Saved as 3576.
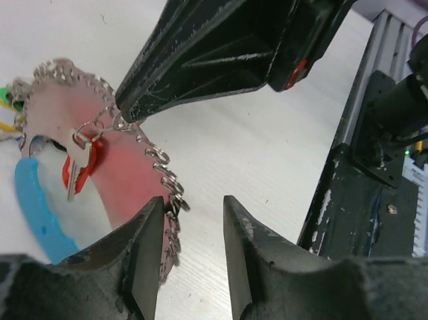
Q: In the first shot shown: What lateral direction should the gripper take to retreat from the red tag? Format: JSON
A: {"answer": "right"}
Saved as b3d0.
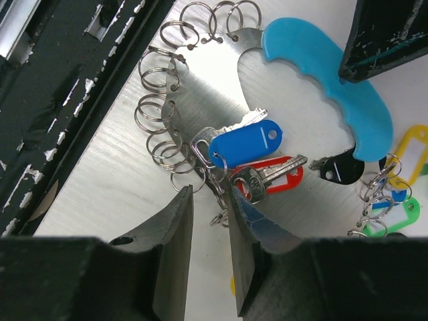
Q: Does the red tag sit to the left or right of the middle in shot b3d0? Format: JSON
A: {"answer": "right"}
